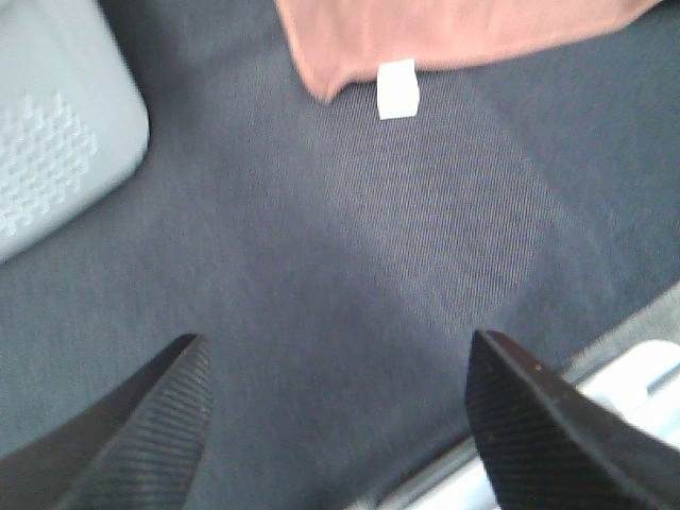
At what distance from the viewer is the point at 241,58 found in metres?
0.37

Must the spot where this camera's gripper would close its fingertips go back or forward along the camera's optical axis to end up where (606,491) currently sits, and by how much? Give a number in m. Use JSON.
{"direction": "back", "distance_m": 0.056}

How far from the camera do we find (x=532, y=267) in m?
0.33

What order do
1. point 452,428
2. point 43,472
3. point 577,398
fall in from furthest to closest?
point 452,428 > point 577,398 > point 43,472

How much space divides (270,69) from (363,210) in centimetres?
12.2

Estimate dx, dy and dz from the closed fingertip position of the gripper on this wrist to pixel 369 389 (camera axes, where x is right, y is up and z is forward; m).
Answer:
(0.018, -0.060, 0.185)

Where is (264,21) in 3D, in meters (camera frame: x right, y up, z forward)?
(-0.053, 0.151, 0.378)

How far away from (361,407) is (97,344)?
15.8cm

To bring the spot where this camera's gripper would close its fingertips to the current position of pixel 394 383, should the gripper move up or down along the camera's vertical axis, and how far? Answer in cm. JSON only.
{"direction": "down", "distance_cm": 5.7}

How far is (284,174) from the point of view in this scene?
0.34 metres

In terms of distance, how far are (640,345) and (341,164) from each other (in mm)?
215

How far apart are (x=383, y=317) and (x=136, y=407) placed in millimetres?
244

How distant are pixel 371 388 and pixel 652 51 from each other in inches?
12.39

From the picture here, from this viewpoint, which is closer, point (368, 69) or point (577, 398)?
point (577, 398)

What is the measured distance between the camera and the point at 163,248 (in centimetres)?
32.7

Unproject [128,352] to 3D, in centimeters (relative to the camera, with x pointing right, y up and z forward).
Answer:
(-12.2, -7.0, 30.7)

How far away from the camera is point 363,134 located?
0.35 meters

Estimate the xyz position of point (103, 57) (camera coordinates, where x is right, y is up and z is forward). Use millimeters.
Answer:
(-116, 86, 262)

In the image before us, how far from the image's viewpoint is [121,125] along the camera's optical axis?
0.964 feet

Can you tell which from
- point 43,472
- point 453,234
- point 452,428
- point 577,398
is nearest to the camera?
point 43,472

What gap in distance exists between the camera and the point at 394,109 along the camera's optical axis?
361 mm

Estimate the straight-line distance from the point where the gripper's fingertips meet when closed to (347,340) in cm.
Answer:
19.6

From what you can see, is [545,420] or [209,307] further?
[209,307]

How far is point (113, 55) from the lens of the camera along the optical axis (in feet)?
0.92

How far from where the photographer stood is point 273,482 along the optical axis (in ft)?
0.95

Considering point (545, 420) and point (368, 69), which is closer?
point (545, 420)

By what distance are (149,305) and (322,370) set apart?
0.363 feet
